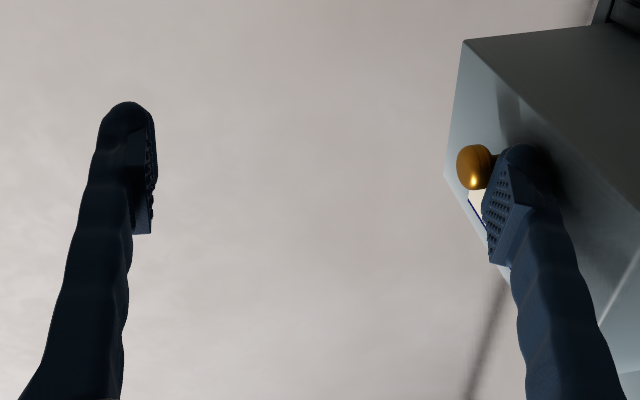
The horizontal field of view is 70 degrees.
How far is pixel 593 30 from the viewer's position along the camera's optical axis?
0.217 metres

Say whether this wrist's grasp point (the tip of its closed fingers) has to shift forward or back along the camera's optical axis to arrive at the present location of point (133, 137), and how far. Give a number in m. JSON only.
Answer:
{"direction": "back", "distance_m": 0.030}

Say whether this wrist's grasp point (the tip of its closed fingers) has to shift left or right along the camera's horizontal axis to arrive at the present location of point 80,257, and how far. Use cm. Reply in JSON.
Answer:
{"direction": "left", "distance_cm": 5.5}

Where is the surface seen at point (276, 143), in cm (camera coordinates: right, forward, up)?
(-4.9, 52.4, 6.4)

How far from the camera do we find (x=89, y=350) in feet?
0.268

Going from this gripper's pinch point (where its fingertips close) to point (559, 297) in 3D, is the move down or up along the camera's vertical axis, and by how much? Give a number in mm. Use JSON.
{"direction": "down", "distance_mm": 38}

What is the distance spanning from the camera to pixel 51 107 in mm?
458

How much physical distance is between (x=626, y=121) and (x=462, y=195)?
0.310 ft

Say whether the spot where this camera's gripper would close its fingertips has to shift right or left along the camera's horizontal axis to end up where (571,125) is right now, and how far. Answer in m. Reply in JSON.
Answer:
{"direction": "right", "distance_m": 0.083}

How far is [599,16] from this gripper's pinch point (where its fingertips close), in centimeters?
16.4

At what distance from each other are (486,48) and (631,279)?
0.119 meters

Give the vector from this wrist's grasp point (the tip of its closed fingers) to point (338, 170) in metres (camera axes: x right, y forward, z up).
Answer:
(0.020, 0.385, 0.021)

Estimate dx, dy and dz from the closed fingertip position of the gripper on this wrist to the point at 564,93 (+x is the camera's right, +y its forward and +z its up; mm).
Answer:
(89, -3, 25)

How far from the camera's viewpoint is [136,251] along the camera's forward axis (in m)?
0.595

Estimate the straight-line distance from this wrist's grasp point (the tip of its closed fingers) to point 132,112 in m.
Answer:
0.070

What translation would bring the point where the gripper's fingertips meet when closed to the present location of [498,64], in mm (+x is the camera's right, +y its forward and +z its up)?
(73, 19, 42)

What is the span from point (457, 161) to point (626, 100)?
0.062 metres

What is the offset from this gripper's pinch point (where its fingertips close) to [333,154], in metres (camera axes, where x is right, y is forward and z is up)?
(0.013, 0.369, 0.038)

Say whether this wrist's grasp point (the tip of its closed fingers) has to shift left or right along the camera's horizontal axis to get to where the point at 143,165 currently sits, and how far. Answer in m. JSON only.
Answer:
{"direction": "left", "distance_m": 0.054}

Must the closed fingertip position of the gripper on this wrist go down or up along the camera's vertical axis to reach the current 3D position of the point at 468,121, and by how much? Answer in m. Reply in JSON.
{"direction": "up", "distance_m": 0.023}
